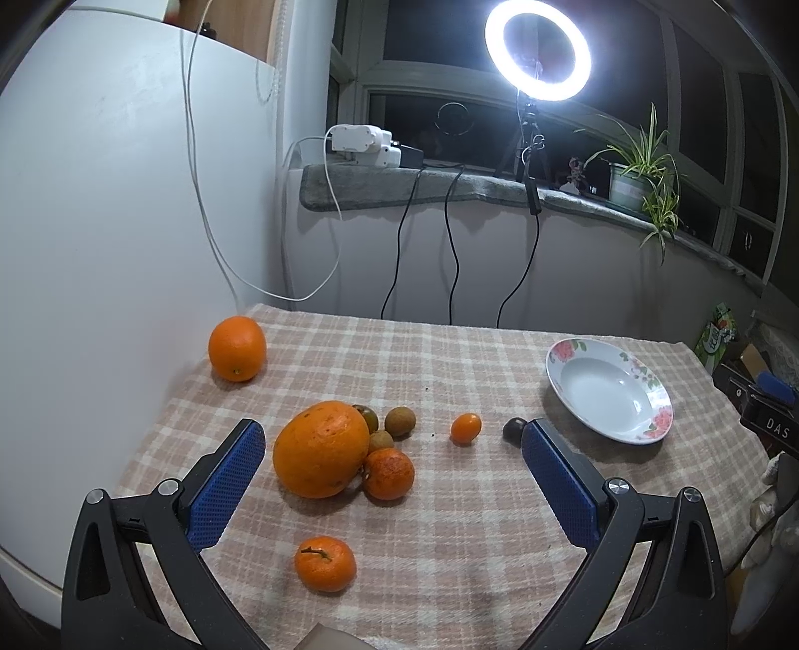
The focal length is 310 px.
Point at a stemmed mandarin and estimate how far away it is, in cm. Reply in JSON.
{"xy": [325, 563], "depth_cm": 13.5}
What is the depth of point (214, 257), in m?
0.34
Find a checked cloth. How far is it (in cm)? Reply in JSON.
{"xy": [449, 359], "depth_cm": 35.8}
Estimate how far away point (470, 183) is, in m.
0.47
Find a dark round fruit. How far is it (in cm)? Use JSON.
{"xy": [514, 431], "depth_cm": 25.1}
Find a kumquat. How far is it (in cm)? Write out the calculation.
Location: (465, 428)
Opposite edges: (450, 428), (481, 428)
Span in the image = 481 - 450 = 31 px
Real span ≈ 2.6 cm
Distance from the camera = focal length × real span / span in the image = 310 × 2.6 / 31 = 26.0 cm
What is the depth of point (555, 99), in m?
0.45
